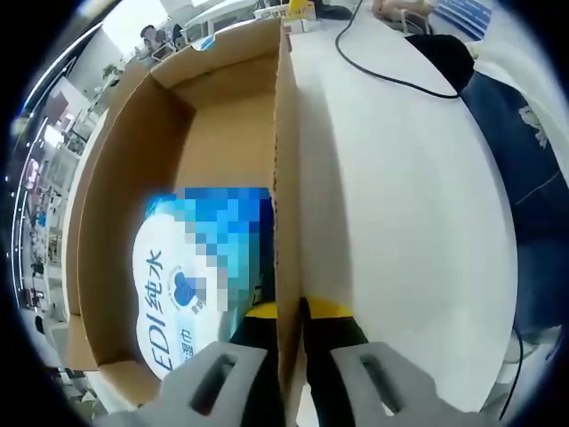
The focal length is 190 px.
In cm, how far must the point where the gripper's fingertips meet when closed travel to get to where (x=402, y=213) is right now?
9.9

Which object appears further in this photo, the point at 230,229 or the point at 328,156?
the point at 328,156

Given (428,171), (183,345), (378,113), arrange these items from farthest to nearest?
1. (378,113)
2. (428,171)
3. (183,345)

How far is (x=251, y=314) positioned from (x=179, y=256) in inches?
1.75

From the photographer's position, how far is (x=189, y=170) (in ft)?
0.544

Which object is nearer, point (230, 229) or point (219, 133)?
point (230, 229)

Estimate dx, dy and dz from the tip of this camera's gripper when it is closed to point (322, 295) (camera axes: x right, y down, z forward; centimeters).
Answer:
(2.1, 0.5, -0.3)

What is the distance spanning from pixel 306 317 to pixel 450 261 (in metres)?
0.123

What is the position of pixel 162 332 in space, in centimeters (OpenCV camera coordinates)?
(-7.2, 6.3, 6.7)

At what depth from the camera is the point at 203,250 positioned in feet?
0.258

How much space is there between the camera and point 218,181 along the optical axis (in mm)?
156

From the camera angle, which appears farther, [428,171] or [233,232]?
[428,171]

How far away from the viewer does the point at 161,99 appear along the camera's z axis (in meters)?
0.138

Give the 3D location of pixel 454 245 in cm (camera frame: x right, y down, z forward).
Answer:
(13.1, 2.4, 11.2)

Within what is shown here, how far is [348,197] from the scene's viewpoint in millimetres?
136

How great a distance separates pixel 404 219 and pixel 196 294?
141mm

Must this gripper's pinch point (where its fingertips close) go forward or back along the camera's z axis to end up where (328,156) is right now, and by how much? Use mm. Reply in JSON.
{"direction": "forward", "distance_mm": 22}

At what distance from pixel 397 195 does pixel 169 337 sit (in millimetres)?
178

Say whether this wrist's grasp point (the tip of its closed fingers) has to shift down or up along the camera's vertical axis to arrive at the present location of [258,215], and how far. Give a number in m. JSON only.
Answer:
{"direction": "up", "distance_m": 0.051}

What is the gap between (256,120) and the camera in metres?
0.168

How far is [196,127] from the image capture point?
182mm

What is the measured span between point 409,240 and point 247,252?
0.370ft

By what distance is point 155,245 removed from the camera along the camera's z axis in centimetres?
8.1

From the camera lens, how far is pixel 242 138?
0.164 metres

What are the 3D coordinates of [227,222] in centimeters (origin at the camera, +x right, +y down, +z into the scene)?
(-3.3, 0.3, 8.7)

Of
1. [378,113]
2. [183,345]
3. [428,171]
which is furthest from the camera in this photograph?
[378,113]

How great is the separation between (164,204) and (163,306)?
0.205ft
